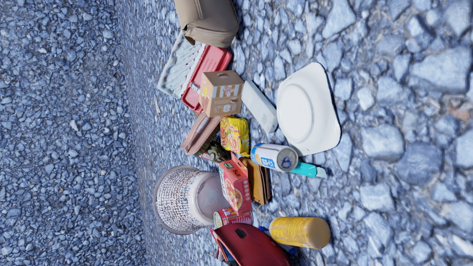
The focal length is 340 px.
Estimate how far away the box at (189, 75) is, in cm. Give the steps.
Edges: (223, 47), (192, 110)
True size ≈ 19.3 cm
Apparent size = √((223 - 192)² + (110 - 47)²) = 70 px
Depth = focal length × true size / apparent size = 340 × 19.3 / 70 = 93.7 cm
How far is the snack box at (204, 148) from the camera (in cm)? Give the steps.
Edges: (212, 133), (212, 161)
True size ≈ 9.3 cm
Apparent size = 161 - 133 = 28 px
Depth = focal length × true size / apparent size = 340 × 9.3 / 28 = 112.9 cm
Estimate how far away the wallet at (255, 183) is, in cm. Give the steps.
Edges: (249, 158), (263, 205)
True size ≈ 12.5 cm
Apparent size = √((263 - 249)² + (205 - 158)²) = 49 px
Depth = focal length × true size / apparent size = 340 × 12.5 / 49 = 86.7 cm
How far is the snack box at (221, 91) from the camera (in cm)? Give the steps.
Edges: (221, 70), (221, 115)
True size ≈ 11.8 cm
Apparent size = 115 - 70 = 45 px
Depth = focal length × true size / apparent size = 340 × 11.8 / 45 = 89.2 cm
